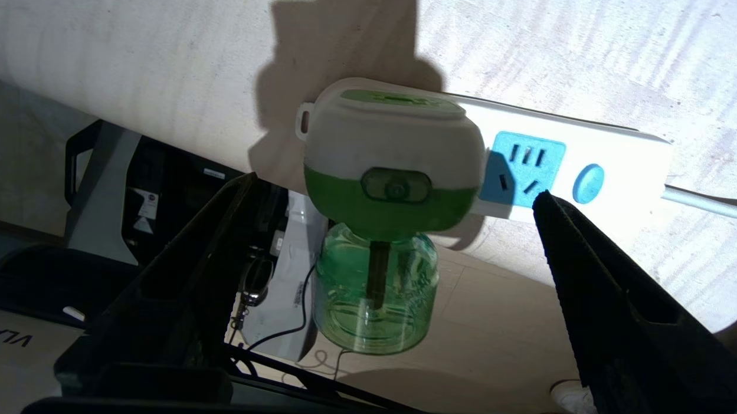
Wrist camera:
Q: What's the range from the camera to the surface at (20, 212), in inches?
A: From the lens, the surface at (20, 212) is about 42.8 in away.
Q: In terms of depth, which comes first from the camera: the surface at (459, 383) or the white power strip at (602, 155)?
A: Between the surface at (459, 383) and the white power strip at (602, 155), the one closer to the camera is the white power strip at (602, 155).
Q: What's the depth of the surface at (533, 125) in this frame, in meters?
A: The surface at (533, 125) is at a depth of 0.166 m.
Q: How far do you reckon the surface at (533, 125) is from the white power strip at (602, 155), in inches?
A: The segment joining the surface at (533, 125) and the white power strip at (602, 155) has a length of 1.4 in.
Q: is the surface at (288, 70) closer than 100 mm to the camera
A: No
